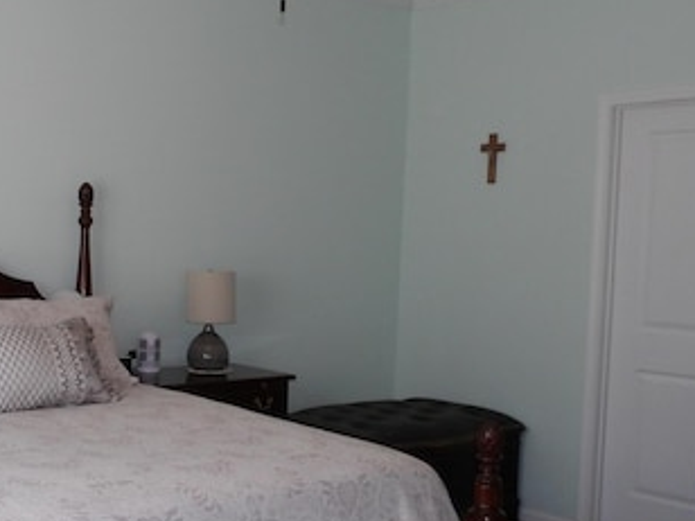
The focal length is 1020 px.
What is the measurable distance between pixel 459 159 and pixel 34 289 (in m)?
2.41

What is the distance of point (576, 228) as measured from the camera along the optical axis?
500 cm

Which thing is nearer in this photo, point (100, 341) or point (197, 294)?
point (100, 341)

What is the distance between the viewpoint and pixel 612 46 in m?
4.90

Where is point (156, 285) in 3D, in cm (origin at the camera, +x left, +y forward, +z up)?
(86, 456, -11)

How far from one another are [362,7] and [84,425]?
316cm

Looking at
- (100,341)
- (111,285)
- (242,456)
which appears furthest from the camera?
(111,285)

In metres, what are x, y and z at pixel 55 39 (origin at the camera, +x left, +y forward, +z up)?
(1.21, 4.17, 0.92)

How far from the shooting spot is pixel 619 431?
492 centimetres

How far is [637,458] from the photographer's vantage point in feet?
15.9

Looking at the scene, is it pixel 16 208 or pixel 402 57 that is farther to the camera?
pixel 402 57

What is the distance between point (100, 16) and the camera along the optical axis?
4316mm

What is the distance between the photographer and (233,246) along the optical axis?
4.88 metres

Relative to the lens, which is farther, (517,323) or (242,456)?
(517,323)

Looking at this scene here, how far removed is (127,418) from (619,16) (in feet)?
9.96

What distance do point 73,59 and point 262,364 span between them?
1740mm

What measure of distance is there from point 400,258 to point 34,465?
3545 mm

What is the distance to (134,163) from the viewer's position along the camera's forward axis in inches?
176

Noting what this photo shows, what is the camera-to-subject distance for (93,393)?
10.9 ft

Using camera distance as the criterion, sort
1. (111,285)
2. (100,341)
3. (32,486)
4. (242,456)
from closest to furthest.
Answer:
(32,486), (242,456), (100,341), (111,285)

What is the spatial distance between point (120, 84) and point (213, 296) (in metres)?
1.01

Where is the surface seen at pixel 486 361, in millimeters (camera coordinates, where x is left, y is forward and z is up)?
(-694, 5345, -520)

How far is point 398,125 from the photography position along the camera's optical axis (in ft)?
18.6
